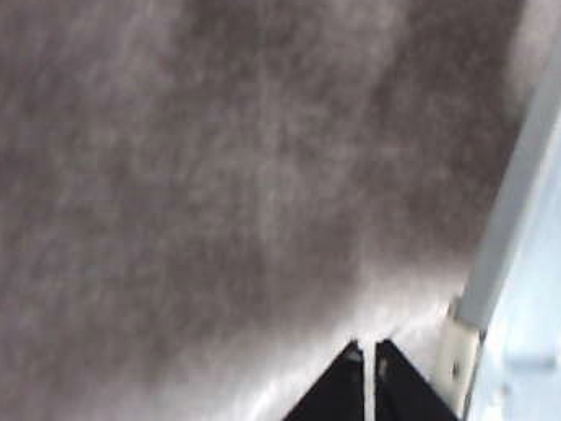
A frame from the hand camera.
### how far away is point (529, 241) from the camera in this shot
It's about 0.105m away.

### Compute the depth of point (39, 299) in camera coordinates.
That's 0.114m.

### Tell me the distance from the camera to point (548, 64).
Depth: 0.105m.

### Point (264, 57): less than 0.2m from camera? Return a boolean.
true

### Estimate, in the real 3D scene, the distance from point (264, 57) to point (548, 64).
I'd say 0.045m.

